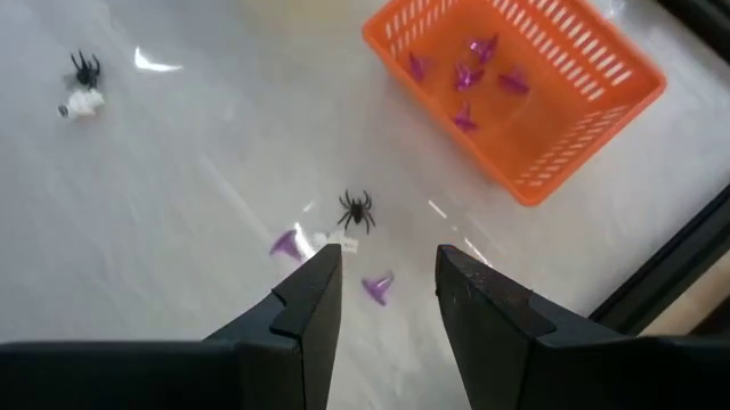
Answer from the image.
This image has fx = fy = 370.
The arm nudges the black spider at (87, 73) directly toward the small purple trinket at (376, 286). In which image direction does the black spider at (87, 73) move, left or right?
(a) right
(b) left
(a) right
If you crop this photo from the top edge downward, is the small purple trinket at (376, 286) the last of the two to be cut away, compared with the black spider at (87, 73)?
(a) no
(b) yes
(b) yes
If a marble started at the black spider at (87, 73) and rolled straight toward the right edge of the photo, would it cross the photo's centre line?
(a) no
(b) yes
(b) yes
